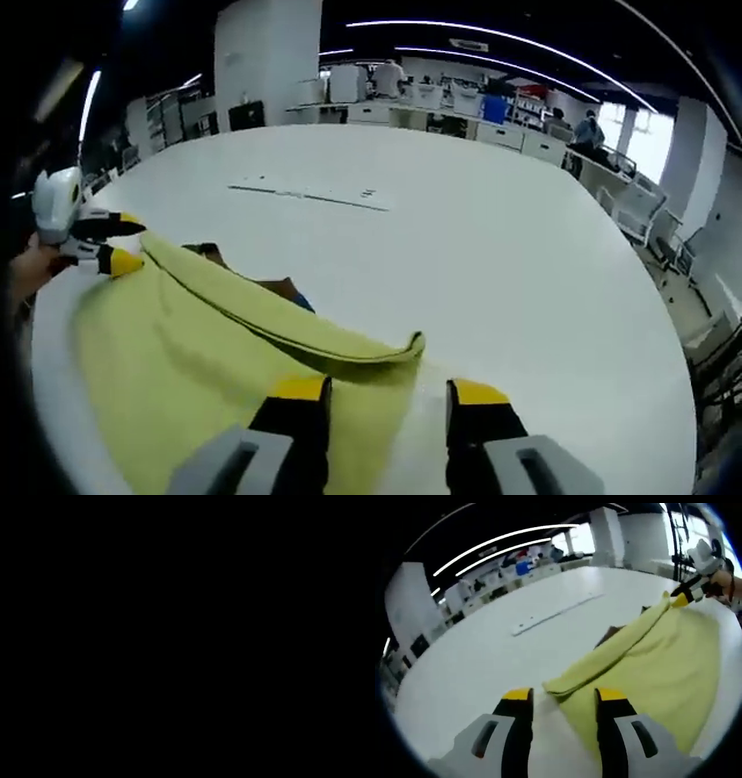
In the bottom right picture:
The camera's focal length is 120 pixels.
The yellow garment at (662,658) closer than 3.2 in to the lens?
no

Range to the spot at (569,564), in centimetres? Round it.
232 cm

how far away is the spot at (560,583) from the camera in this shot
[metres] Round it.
0.55 m

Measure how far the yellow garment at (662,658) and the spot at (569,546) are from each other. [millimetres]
6234 mm

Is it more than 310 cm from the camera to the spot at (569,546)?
yes

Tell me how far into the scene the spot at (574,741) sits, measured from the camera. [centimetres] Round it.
9 cm

